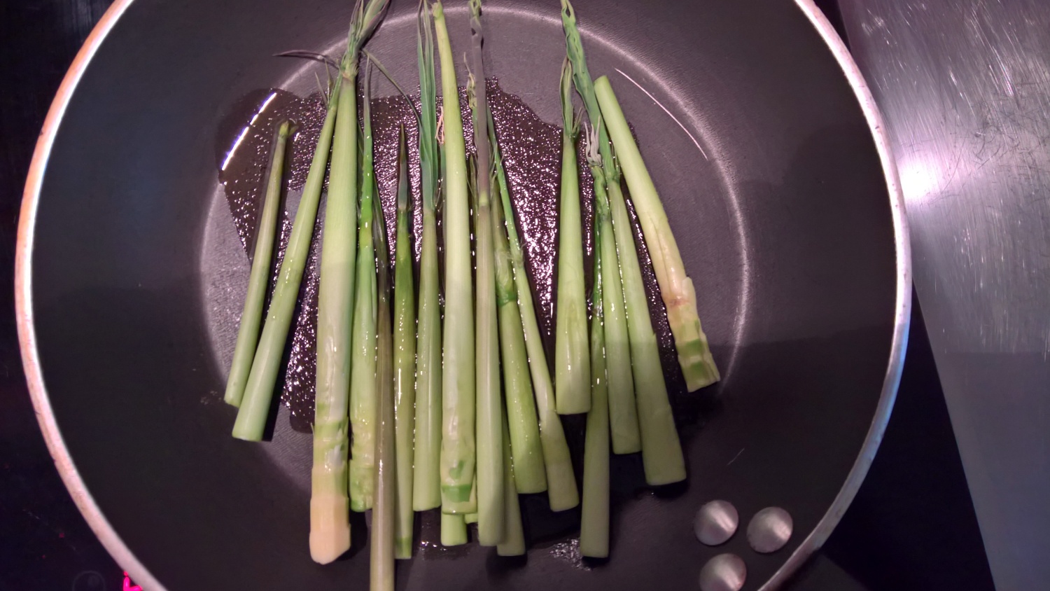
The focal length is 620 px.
**Width across the green asparagus spear at (365, 332), please.**
8 millimetres

**wondering how long the green asparagus spear at (365, 332) is
A. 235 millimetres B. 153 millimetres**
B

